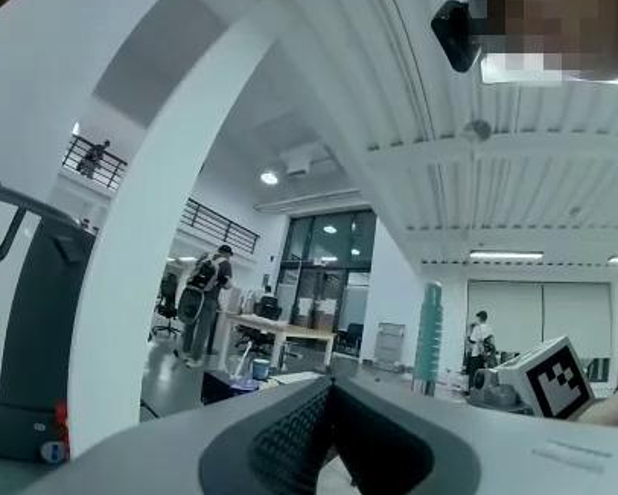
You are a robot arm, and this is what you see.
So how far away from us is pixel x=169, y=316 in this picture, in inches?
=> About 152.9 inches
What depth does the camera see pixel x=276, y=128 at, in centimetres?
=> About 514.6 centimetres
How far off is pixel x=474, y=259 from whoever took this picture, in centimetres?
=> About 429.7 centimetres
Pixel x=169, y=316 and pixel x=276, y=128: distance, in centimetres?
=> About 462.6 centimetres
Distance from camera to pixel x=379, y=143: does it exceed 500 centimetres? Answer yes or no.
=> No
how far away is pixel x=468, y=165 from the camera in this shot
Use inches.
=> About 77.5 inches
